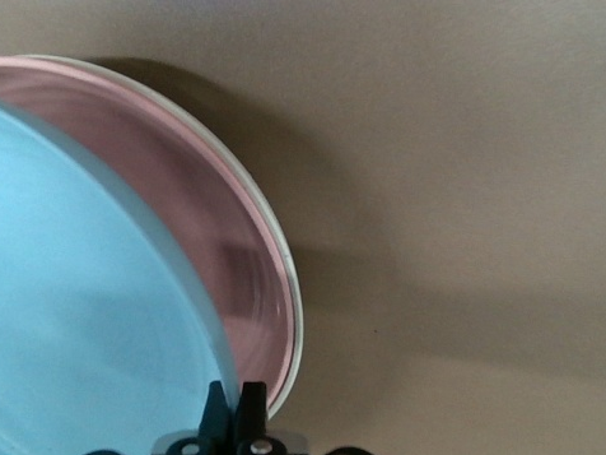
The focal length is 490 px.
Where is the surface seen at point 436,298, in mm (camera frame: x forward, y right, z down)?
(199, 53, 28)

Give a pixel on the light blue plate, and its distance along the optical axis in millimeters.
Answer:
(27, 300), 172 millimeters

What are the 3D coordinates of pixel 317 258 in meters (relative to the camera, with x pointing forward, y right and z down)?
(0.205, 0.006, 0.013)

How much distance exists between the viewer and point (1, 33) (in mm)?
198

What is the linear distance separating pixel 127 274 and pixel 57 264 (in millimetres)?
28

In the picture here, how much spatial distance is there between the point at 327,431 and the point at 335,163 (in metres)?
0.14

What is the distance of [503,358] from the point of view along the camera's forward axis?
8.00 inches

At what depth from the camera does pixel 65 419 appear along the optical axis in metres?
0.19

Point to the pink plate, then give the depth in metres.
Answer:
(206,213), 0.183 metres

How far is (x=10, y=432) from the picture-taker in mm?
195

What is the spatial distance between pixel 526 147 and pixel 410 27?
55 millimetres

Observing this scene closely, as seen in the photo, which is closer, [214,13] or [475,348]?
[214,13]

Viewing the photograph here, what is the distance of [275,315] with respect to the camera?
0.19 m

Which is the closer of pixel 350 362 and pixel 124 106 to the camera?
pixel 124 106

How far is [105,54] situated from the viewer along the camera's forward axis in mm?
190

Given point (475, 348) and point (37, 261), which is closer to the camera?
point (37, 261)

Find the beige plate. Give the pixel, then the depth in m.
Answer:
(294, 300), 0.166 m

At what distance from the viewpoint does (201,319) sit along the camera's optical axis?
0.13m

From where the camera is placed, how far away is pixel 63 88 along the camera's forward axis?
162 mm

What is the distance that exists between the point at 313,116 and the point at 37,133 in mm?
95
